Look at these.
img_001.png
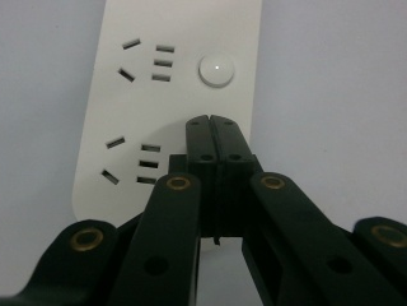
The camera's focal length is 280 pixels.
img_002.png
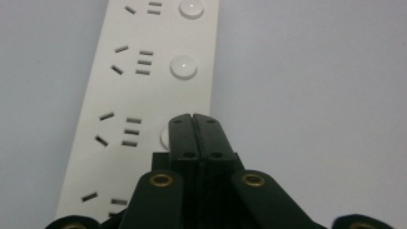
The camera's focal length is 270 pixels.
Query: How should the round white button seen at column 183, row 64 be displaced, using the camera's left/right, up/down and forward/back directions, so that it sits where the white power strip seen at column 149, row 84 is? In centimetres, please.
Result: left 2, then down 1, then back 0
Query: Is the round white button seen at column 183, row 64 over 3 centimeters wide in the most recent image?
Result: No
